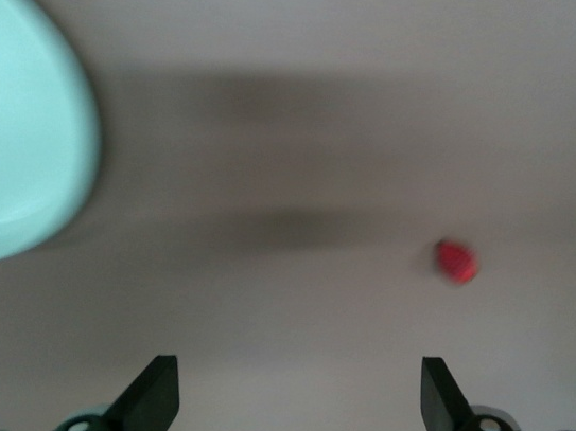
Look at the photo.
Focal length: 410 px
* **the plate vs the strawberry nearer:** The plate
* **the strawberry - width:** 4.1 centimeters
